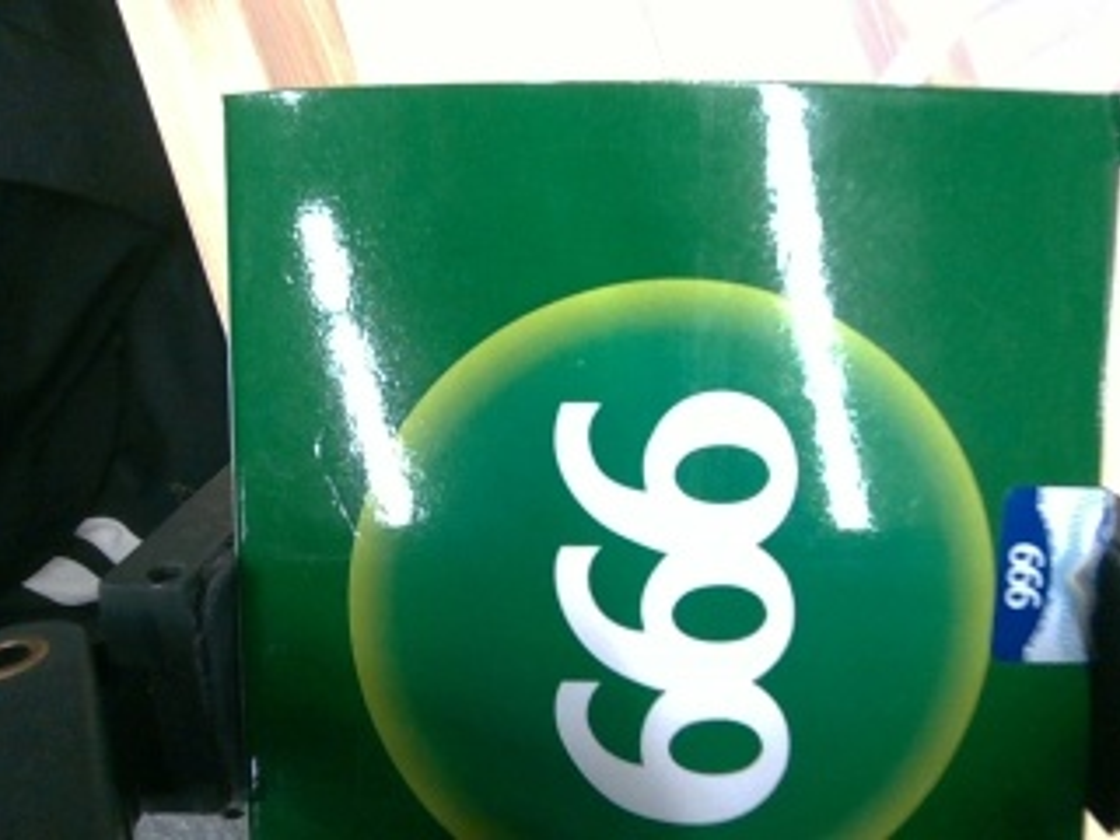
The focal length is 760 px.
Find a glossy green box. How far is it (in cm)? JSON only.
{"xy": [666, 330], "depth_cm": 6.4}
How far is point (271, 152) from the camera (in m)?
0.06
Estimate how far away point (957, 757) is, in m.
0.07
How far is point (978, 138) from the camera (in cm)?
6.3
